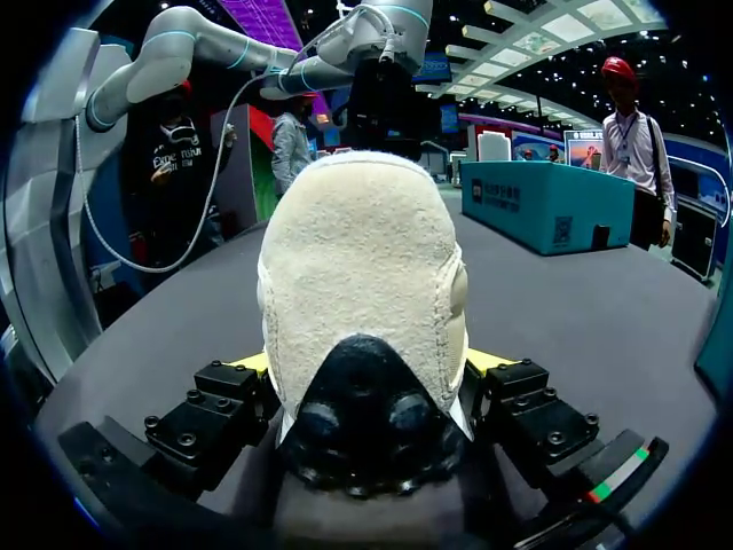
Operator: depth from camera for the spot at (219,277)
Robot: Somewhere near 311 mm.
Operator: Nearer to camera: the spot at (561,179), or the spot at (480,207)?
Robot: The spot at (561,179) is closer.
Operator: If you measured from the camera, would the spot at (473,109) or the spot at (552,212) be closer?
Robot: The spot at (552,212) is closer to the camera.
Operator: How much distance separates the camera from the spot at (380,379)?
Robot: Looks like 60 mm.
